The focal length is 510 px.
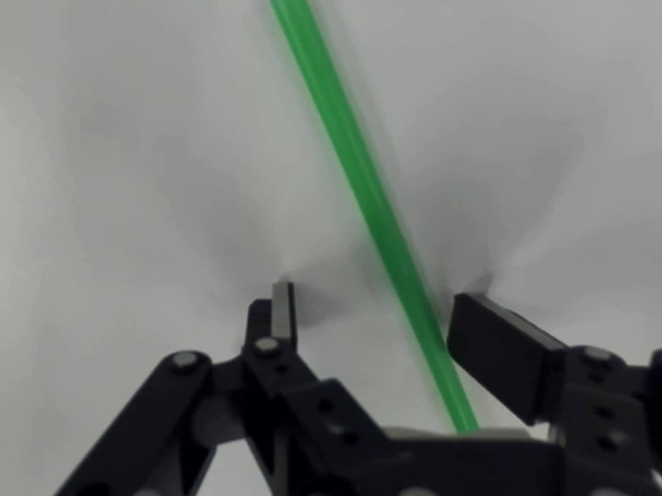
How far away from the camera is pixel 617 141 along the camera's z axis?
14.1 cm

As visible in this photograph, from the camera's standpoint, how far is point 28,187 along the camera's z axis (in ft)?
0.489

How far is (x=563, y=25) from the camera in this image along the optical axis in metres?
0.128

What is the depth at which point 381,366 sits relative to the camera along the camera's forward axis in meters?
0.179

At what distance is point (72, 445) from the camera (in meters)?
0.204

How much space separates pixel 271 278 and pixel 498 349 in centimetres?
6.9

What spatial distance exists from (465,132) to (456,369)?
0.270ft

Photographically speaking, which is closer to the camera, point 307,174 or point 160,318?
point 307,174

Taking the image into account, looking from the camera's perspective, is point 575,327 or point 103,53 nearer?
point 103,53

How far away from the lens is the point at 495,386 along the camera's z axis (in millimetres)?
148

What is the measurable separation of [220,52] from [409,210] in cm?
6.8

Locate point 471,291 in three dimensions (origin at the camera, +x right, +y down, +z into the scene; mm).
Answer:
(43, 13, 163)

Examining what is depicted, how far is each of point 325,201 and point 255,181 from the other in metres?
0.021

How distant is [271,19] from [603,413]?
0.367 ft

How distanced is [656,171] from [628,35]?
1.47 inches

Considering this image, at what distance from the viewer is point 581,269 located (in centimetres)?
16.0

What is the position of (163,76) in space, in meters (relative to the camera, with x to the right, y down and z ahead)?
(-0.045, -0.046, 0.134)

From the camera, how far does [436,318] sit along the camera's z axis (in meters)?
0.169

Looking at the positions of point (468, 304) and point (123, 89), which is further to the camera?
point (468, 304)

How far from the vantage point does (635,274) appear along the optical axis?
16.0cm

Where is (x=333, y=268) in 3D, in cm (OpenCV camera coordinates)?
(0.0, 0.6, 16.1)
